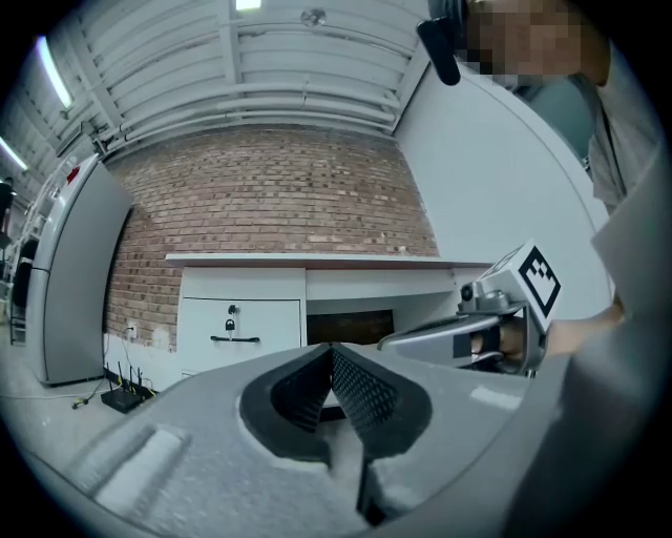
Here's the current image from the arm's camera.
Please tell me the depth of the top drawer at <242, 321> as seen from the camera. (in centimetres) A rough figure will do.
About 32 centimetres.
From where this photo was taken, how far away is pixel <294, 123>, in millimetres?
Depth: 1412 millimetres.
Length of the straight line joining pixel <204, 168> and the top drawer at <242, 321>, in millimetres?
About 1516 millimetres, straight-line.
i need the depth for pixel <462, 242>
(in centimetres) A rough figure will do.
About 99 centimetres.
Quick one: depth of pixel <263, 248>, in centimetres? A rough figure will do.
Estimated at 94 centimetres.
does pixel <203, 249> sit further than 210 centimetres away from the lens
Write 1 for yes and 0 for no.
0
